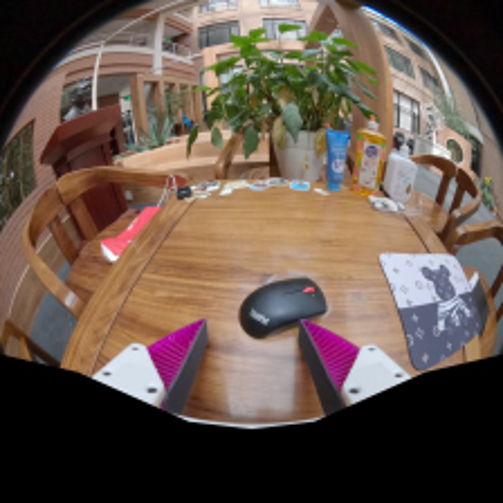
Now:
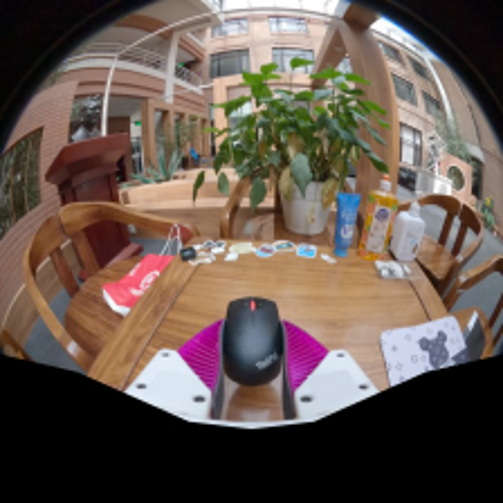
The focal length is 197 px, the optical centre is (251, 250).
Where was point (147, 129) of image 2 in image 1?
[137, 101]
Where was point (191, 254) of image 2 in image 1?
[187, 193]
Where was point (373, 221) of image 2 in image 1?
[363, 157]
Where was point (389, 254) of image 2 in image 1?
[382, 192]
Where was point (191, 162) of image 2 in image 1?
[185, 128]
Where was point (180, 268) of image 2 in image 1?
[176, 205]
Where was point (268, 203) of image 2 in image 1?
[263, 158]
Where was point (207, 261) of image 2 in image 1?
[203, 197]
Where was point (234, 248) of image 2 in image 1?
[229, 185]
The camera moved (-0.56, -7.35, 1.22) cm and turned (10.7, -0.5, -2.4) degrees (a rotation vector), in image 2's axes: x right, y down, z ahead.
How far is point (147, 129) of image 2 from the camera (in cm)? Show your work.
In image 1: (137, 101)
Lens distortion: too large to triangulate
Depth ≈ 397.9 cm
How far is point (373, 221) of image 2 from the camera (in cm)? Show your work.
In image 1: (363, 157)
Lens distortion: too large to triangulate
Depth ≈ 40.6 cm
